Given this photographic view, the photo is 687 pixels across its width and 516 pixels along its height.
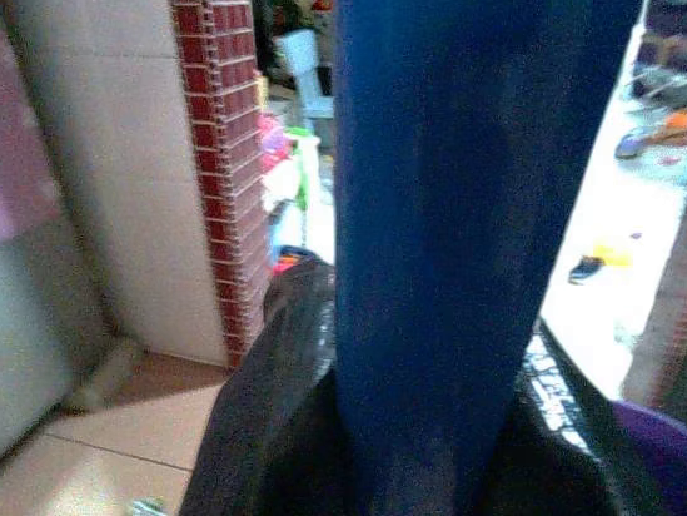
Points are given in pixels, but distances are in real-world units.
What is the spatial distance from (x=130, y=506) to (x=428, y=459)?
107.4 cm

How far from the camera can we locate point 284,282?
0.262ft

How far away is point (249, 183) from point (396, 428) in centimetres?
108.1

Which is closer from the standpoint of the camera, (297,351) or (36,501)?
(297,351)

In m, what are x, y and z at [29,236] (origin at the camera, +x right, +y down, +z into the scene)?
(-0.590, -0.041, 0.968)

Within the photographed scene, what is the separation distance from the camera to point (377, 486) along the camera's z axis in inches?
2.52

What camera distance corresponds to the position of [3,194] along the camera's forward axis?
0.91 meters

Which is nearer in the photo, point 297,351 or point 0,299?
point 297,351

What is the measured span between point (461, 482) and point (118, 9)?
106.6cm

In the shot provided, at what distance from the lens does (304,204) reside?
1.48 meters

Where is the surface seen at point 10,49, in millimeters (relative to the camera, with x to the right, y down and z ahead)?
(-580, -364, 902)

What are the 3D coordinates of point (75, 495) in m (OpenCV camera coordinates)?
(-0.507, 0.449, 0.974)

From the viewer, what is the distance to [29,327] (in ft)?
3.22

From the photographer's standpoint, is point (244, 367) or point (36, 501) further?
point (36, 501)

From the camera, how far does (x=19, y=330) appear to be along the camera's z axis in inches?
37.84

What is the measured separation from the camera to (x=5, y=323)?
3.066 ft

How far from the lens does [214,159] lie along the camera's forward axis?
1.00 m

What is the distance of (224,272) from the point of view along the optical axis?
1.12 m

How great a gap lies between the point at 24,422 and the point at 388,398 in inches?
45.81

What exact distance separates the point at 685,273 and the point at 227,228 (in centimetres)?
89.9

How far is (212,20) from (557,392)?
965 mm
